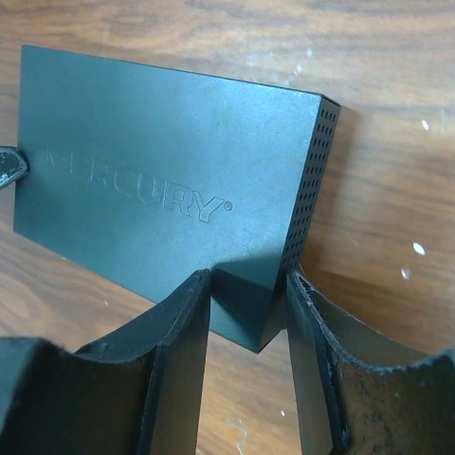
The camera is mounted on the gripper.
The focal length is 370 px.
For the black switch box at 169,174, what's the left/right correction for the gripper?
Left 32 mm.
